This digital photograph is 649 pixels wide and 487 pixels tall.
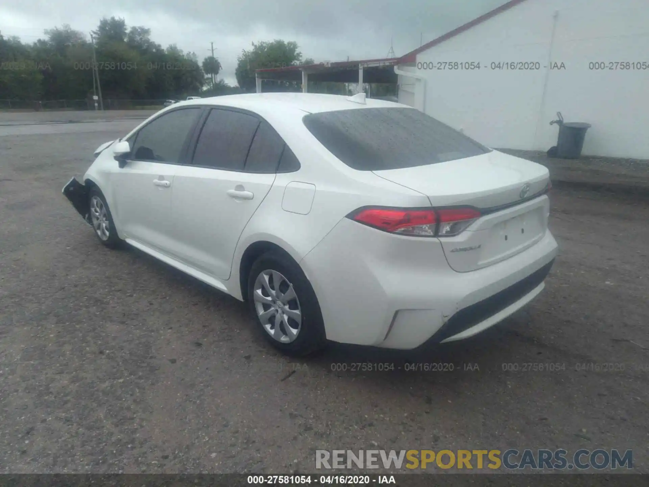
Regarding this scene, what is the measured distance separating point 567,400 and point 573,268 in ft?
7.87

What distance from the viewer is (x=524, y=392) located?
10.2ft

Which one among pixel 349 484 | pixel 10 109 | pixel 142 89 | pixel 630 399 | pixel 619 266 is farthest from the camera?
pixel 142 89

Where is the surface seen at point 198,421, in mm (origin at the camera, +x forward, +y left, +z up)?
(2848, 691, -974)

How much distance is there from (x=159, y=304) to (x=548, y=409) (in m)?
3.00

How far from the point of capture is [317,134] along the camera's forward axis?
10.7 ft

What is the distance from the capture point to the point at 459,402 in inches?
119

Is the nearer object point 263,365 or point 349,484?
point 349,484

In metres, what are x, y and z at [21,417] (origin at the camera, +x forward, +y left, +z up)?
(2.87, 1.67, -0.96)

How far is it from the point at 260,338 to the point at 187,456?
1.23 metres

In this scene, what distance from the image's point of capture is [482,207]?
2834 mm

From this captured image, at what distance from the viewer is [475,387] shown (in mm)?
3166

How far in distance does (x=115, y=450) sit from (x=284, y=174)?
1805 millimetres

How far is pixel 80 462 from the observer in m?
2.56

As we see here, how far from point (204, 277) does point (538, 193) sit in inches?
96.1

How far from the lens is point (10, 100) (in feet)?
168

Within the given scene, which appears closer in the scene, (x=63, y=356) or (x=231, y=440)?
(x=231, y=440)

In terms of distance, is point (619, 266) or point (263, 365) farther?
point (619, 266)

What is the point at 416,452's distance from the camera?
2.63 meters

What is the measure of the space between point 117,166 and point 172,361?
7.75ft

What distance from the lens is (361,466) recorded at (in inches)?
101

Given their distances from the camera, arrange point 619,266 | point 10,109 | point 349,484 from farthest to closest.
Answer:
point 10,109 > point 619,266 > point 349,484

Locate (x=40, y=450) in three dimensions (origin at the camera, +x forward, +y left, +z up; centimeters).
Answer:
(263, 144, -105)
